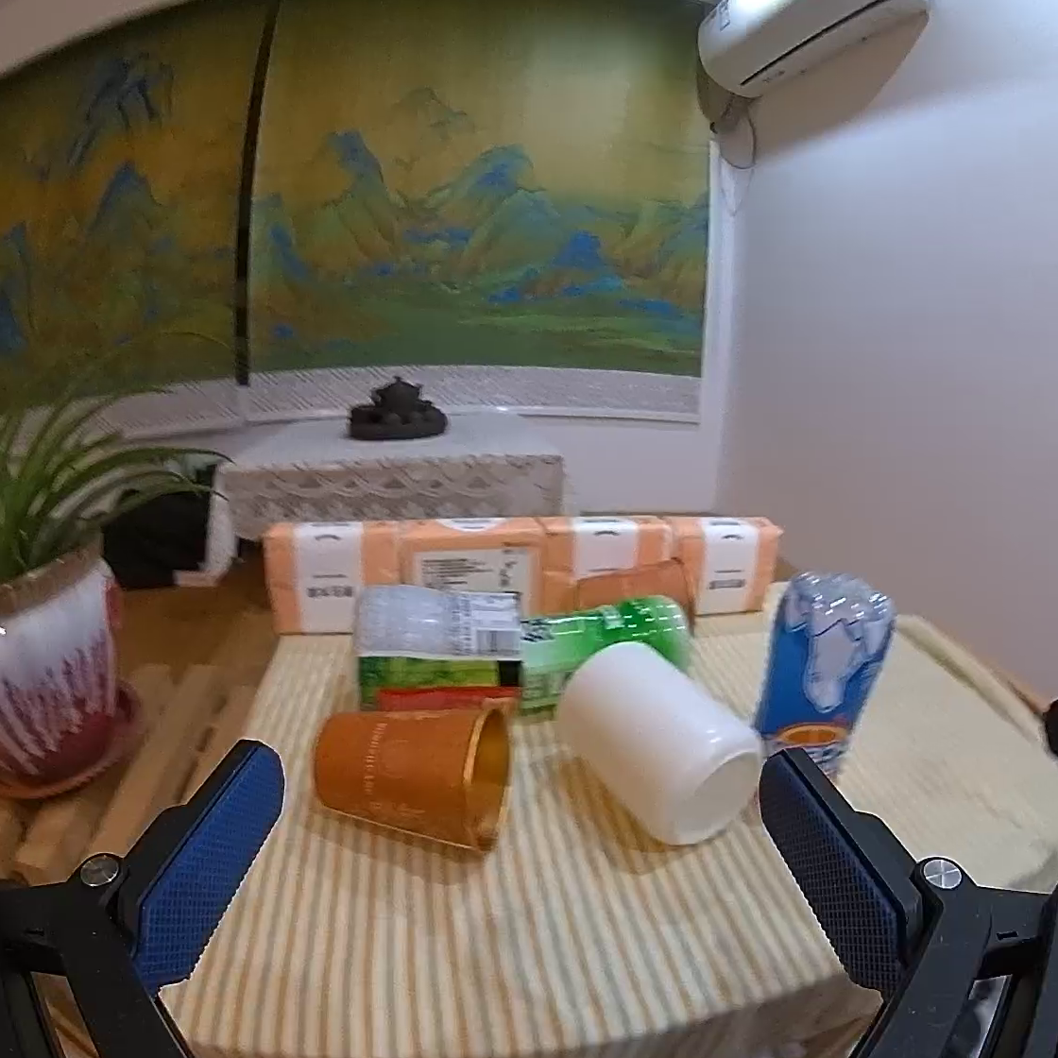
will need to grip the white cup located at x=674, y=755, how wide is it
(Unit: centimeters) Roughly is fine.
=> 7 centimeters.
Depth to the orange cup located at x=417, y=772, please. (Unit: centimeters) Roughly is fine.
=> 24 centimeters.
